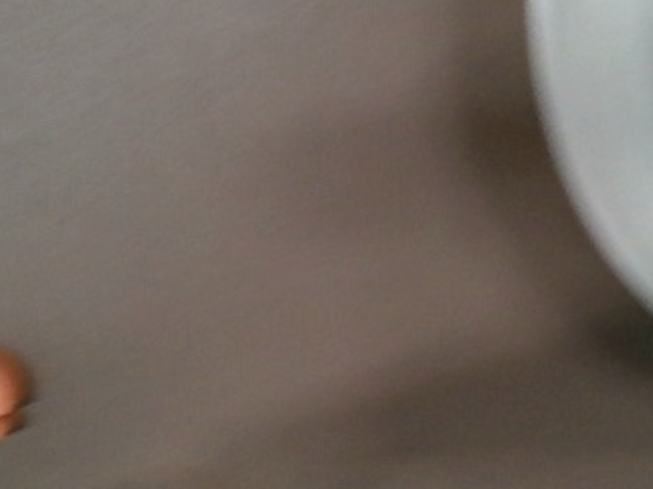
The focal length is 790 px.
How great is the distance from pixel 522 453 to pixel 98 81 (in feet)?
0.48

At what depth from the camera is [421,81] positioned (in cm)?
18.9

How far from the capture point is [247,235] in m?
0.20

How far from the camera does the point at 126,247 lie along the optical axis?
20.5cm

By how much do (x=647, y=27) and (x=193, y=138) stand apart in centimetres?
11.2

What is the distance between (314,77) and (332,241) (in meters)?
0.04

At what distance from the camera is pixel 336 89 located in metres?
0.19

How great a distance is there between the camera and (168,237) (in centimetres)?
20.3

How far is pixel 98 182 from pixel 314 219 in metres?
0.05

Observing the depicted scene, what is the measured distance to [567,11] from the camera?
0.539 feet

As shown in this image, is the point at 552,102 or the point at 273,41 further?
the point at 273,41

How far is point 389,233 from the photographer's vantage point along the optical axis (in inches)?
7.81

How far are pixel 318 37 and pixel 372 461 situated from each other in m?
0.11

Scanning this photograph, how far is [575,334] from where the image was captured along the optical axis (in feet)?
0.66

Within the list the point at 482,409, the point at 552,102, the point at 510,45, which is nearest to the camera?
the point at 552,102

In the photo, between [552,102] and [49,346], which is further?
[49,346]

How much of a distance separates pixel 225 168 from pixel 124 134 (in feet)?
0.08

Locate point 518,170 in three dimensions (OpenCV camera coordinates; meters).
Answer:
(0.048, -0.018, 0.192)

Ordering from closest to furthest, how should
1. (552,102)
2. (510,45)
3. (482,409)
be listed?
(552,102) → (510,45) → (482,409)

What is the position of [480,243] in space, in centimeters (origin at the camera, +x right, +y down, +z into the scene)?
(3.9, 0.0, 19.7)

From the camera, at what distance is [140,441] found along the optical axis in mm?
217

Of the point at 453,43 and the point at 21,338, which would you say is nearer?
the point at 453,43

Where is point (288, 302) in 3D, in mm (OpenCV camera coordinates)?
(-9, 15, 205)
